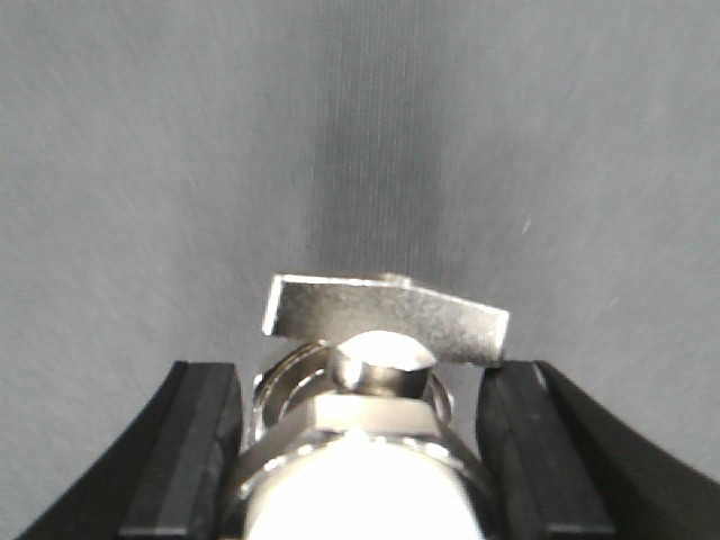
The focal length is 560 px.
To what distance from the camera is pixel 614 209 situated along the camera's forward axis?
0.851ft

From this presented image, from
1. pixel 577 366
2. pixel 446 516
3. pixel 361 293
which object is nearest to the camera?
pixel 446 516

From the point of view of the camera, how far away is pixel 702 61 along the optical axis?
0.27 meters

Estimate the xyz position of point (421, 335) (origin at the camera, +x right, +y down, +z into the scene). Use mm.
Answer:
(12, 16, 108)

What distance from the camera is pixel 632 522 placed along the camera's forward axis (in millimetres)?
72

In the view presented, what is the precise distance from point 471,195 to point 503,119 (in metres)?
0.04

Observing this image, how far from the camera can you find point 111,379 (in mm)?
261

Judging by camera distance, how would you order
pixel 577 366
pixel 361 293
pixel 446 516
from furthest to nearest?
pixel 577 366
pixel 361 293
pixel 446 516

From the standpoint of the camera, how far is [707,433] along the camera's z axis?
0.827ft

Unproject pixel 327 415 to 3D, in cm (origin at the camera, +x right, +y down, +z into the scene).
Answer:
(-0.5, 2.7, 9.3)

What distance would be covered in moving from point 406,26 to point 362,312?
20.8cm

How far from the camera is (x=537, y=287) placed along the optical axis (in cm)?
25.6

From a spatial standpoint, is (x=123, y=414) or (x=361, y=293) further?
(x=123, y=414)

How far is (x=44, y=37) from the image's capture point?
27.2 cm

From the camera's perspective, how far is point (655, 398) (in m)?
0.25

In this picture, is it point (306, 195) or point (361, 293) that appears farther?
point (306, 195)

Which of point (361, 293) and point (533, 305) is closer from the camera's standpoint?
point (361, 293)

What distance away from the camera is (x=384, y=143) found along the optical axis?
0.877ft

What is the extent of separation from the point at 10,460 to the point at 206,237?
13.6 cm

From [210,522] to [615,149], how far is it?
0.24 meters

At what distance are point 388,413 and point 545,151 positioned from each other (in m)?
0.20

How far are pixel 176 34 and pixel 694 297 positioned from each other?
27.4cm

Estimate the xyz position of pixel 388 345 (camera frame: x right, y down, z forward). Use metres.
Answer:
(0.006, 0.018, 0.107)
